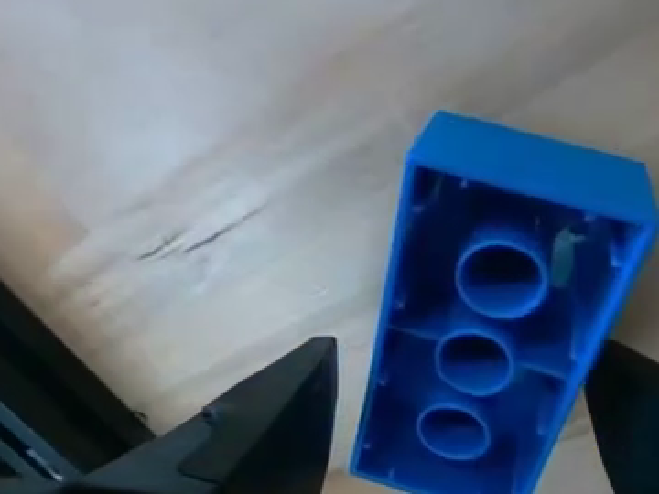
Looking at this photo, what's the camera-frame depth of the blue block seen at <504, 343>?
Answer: Roughly 8.6 centimetres
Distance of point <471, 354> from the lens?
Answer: Roughly 9.4 centimetres
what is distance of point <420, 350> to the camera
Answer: Roughly 10.0 centimetres
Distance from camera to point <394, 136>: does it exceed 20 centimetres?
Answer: No
